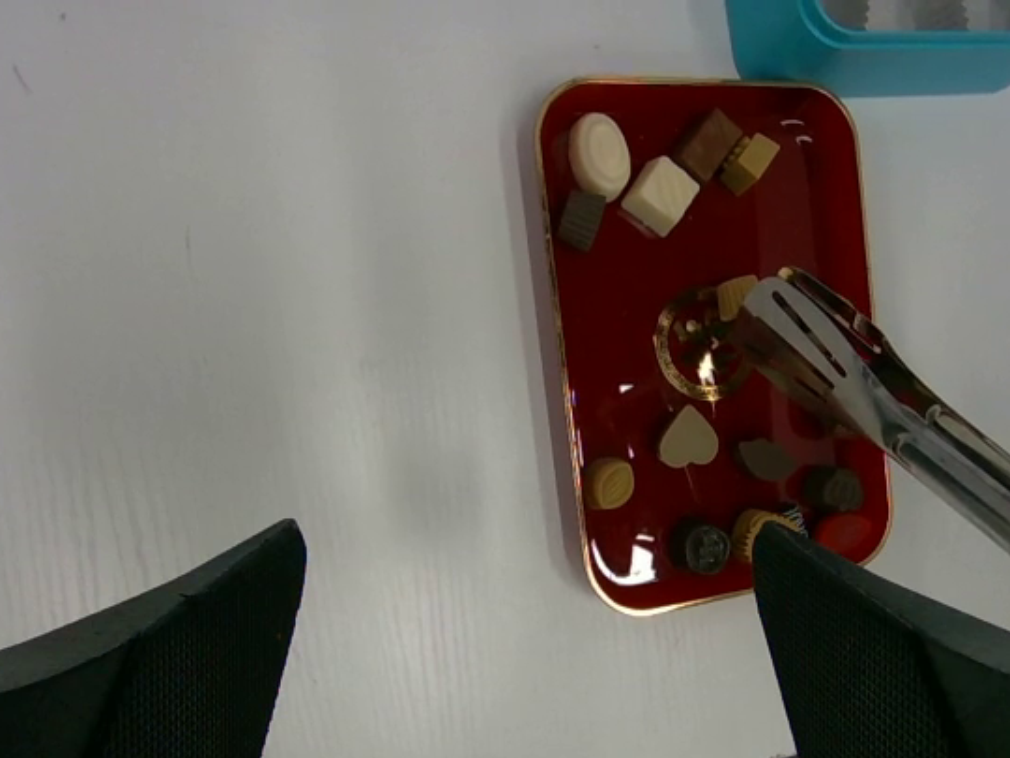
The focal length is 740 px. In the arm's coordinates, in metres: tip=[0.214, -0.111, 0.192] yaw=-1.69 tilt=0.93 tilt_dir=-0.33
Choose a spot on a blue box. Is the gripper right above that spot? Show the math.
Blue box: pixel (786, 38)
Where the gripper would land: (418, 505)
Gap right in the image: about 0.156 m
Gap up in the image: about 0.209 m
Image right, in the arm's axes = (cos(yaw), sin(yaw)) = (cos(-1.69), sin(-1.69)) = (-0.119, -0.993)
Image up, in the arm's axes = (-sin(yaw), cos(yaw)) = (0.993, -0.119)
Move = gap right * image right + gap up * image up = 0.156 * (-0.119, -0.993) + 0.209 * (0.993, -0.119) = (0.189, -0.180) m
Goal = tip + move = (0.214, -0.111) + (0.189, -0.180) = (0.403, -0.291) m
Distance to move = sqrt(0.189^2 + (-0.180)^2) = 0.261 m
Lined up (within 0.02 m)? 0.261 >= 0.02, so no
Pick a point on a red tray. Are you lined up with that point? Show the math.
Red tray: pixel (797, 219)
Where the gripper would land: (418, 505)
Gap right in the image: about 0.188 m
Gap up in the image: about 0.141 m
Image right, in the arm's axes = (cos(yaw), sin(yaw)) = (cos(-1.69), sin(-1.69)) = (-0.119, -0.993)
Image up, in the arm's axes = (-sin(yaw), cos(yaw)) = (0.993, -0.119)
Move = gap right * image right + gap up * image up = 0.188 * (-0.119, -0.993) + 0.141 * (0.993, -0.119) = (0.118, -0.203) m
Goal = tip + move = (0.214, -0.111) + (0.118, -0.203) = (0.332, -0.314) m
Distance to move = sqrt(0.118^2 + (-0.203)^2) = 0.235 m
Lined up (within 0.02 m)? 0.235 >= 0.02, so no
